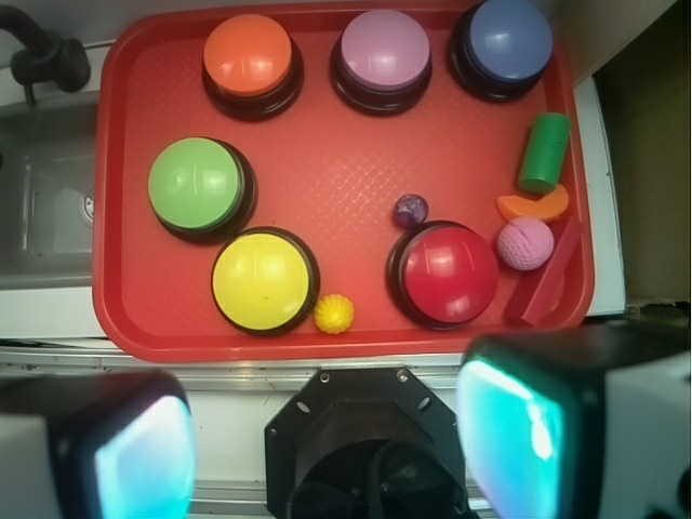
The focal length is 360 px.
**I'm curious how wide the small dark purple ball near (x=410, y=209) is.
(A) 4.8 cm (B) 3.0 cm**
B

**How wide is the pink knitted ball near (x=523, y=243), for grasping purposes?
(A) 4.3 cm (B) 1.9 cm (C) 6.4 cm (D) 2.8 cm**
A

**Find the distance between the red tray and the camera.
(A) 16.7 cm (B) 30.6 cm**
B

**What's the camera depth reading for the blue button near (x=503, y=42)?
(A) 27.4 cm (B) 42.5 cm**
A

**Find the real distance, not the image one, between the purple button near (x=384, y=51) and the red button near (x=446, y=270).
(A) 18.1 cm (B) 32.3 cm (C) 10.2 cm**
A

